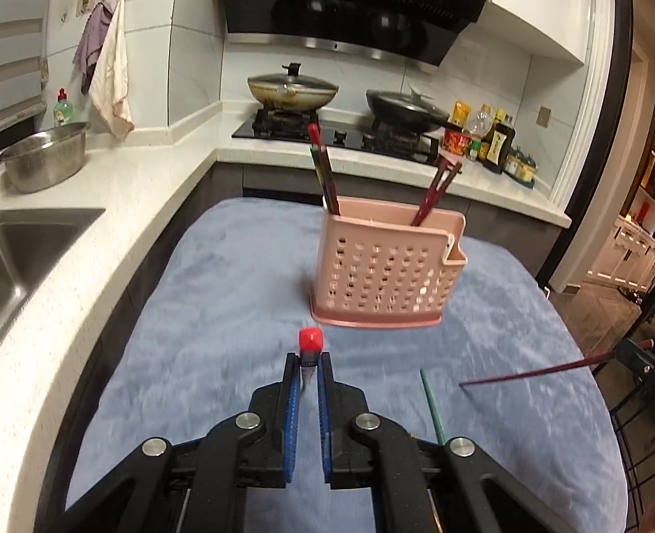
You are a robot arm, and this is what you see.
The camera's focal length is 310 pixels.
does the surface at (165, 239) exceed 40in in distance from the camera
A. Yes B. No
B. No
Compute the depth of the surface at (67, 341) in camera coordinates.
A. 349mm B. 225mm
B. 225mm
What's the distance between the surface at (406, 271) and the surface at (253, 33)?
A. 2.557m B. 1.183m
B. 1.183m
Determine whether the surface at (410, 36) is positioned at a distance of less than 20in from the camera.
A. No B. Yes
A. No
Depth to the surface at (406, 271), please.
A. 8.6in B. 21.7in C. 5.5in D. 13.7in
D. 13.7in
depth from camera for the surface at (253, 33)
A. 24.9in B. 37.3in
B. 37.3in
